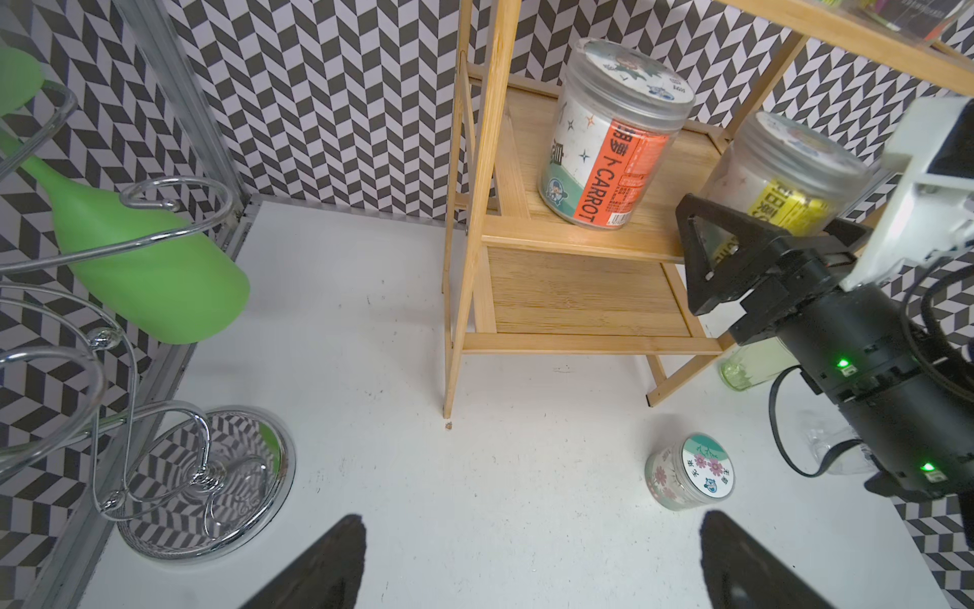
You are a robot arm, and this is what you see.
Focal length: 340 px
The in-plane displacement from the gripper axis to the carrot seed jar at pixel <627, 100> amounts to 2.5 inches right and 4.3 inches up.
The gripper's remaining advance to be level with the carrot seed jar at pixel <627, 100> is 6.5 inches.
